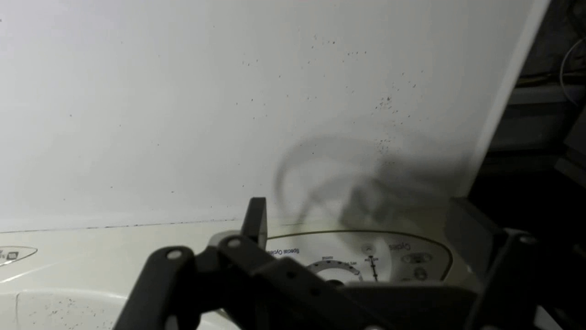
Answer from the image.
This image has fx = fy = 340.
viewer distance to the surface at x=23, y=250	39.3 centimeters
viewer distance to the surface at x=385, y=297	9.1 centimeters
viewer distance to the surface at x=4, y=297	36.9 centimeters
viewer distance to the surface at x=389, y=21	35.5 centimeters
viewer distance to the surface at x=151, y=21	31.9 centimeters
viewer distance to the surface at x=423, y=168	46.7 centimeters
